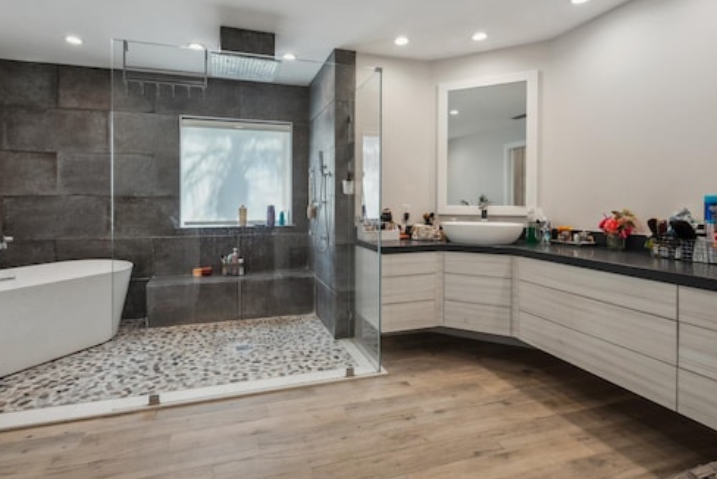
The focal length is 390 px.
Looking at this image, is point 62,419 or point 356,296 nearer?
point 62,419

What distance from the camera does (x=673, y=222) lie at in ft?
7.44

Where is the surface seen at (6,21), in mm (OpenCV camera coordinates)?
(-2624, -1623, 2607)

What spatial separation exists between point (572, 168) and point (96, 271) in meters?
4.06

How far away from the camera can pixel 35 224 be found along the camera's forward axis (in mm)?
3507

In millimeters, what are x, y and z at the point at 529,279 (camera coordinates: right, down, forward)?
(1128, 258, 2688)

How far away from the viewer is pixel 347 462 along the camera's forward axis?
191 cm

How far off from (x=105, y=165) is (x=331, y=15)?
2.67 metres

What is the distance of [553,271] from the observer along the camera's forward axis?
250 cm

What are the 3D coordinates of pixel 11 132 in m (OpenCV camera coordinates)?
(-3.27, -1.00, 3.37)

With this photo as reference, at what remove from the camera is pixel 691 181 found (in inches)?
93.7

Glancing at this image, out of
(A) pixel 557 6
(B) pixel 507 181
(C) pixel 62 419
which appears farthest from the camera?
(B) pixel 507 181

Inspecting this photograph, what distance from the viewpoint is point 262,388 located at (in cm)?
255

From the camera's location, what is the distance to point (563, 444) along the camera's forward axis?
2.11 metres

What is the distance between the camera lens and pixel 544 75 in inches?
125

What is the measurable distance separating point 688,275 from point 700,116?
3.65 feet

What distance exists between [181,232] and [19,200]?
198 cm

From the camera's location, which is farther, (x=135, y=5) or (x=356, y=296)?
(x=356, y=296)

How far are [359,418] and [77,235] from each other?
128 inches

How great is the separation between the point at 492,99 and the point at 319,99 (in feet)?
4.90

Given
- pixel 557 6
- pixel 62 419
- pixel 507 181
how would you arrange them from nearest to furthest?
1. pixel 62 419
2. pixel 557 6
3. pixel 507 181

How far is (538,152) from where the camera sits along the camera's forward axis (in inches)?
128

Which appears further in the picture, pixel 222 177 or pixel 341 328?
pixel 341 328
